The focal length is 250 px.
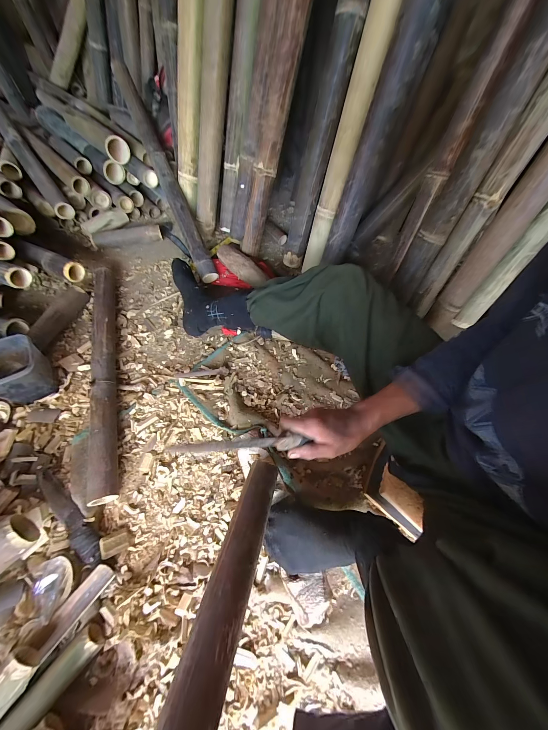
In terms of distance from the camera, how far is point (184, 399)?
62.5 cm

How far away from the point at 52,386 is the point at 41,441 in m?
0.128

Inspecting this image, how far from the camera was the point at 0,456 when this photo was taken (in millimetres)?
525

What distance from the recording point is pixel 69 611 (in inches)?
16.24

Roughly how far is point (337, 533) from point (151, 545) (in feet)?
1.185

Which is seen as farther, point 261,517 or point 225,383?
point 225,383

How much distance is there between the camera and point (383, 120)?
53.6 centimetres

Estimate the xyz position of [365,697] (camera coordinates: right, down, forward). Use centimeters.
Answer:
(14.6, 53.2, 39.9)

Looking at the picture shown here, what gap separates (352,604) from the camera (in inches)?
17.86

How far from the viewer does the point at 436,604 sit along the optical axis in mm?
152

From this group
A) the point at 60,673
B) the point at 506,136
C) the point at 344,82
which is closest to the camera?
the point at 60,673

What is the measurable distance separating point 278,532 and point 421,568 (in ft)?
1.019

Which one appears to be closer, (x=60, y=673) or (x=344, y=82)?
(x=60, y=673)

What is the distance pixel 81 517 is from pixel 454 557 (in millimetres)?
609

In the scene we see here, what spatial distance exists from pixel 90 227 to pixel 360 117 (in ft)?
2.964

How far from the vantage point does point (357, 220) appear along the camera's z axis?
666mm

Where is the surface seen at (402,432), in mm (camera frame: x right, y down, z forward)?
(225, 118, 439)

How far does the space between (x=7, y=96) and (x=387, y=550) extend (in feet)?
7.271

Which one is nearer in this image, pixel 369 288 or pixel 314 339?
pixel 369 288

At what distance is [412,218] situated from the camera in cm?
62.1

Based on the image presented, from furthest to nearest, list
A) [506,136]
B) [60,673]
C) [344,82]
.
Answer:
1. [344,82]
2. [506,136]
3. [60,673]

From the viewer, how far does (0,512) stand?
1.570 feet

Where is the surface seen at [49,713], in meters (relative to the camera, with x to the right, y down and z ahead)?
(-0.334, 0.520, 0.372)
